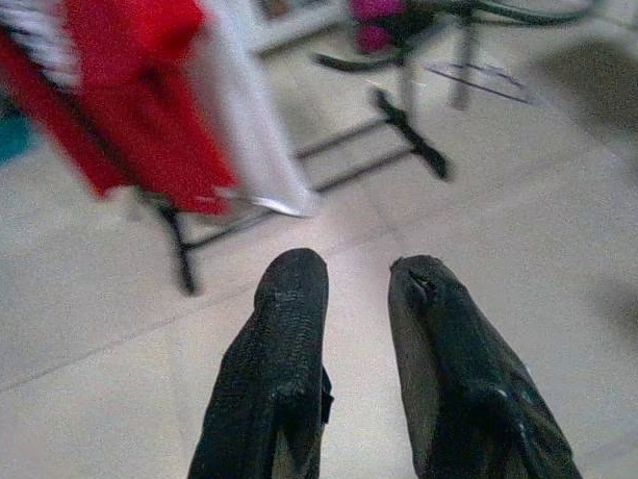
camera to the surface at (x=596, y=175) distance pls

The camera is separated from the surface at (x=596, y=175) by 90.1 centimetres.

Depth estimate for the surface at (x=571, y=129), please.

The surface at (x=571, y=129) has a depth from the camera of 97.9 centimetres.

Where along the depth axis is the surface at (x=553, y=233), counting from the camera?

In camera coordinates, the surface at (x=553, y=233) has a depth of 85.2 centimetres.

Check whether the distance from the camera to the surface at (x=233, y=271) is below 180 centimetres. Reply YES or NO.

YES

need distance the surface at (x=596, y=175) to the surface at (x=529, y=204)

The Euclidean distance from the surface at (x=596, y=175) to the surface at (x=529, y=204) measures 16.4 centimetres.

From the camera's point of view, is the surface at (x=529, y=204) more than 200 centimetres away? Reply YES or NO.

NO

